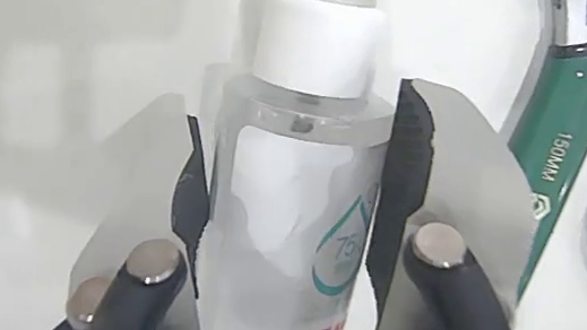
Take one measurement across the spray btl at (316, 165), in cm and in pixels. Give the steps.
Physical size ≈ 3.5 cm
Edges: (215, 146), (379, 178)
Size in the image = √((379 − 215)² + (178 − 146)²) = 167 px
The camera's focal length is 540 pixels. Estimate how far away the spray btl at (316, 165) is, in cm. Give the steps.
Depth = focal length × physical size ÷ size in the image = 540 × 3.5 ÷ 167 = 11.3 cm
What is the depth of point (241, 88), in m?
0.112
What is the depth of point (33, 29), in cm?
14.2
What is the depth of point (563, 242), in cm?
15.2
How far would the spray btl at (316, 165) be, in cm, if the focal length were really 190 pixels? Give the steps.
Depth = focal length × physical size ÷ size in the image = 190 × 3.5 ÷ 167 = 4.0 cm
